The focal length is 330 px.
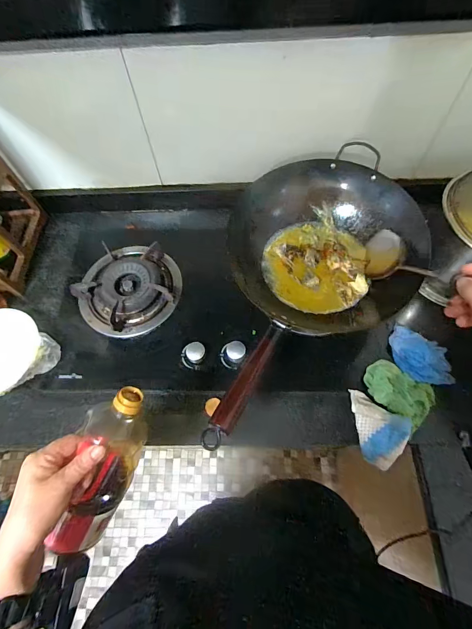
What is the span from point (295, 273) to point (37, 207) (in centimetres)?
65.6

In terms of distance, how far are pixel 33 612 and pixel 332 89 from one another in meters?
0.881

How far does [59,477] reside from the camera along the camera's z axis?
346mm

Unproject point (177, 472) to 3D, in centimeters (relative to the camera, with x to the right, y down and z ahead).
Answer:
(-23.0, 62.4, 128.6)

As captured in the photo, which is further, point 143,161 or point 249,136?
point 143,161

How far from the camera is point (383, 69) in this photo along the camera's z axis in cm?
59.8

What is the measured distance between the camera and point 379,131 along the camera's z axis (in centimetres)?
68.8

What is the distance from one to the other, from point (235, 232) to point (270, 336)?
0.281 meters

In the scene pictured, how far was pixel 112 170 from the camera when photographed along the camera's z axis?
2.666 ft

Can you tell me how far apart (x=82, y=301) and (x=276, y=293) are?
0.416 m

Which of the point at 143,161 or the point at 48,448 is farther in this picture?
the point at 143,161

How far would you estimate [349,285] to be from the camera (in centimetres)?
61.6

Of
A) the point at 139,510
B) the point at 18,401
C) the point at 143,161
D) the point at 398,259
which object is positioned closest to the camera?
the point at 398,259

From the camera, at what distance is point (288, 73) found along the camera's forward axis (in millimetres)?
594

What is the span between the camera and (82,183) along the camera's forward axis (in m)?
0.804

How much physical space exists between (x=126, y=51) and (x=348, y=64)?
0.392 m

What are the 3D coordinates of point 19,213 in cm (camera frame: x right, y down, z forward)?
(-54.8, -25.6, 82.3)

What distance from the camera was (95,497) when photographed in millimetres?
417

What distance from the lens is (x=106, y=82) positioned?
2.388 feet

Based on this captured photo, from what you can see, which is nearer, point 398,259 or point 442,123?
point 398,259

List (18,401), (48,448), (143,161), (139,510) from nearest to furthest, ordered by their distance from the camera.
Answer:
(48,448) → (18,401) → (143,161) → (139,510)

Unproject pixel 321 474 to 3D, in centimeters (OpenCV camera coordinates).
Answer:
(33.2, 61.7, 125.7)

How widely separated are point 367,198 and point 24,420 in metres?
0.812
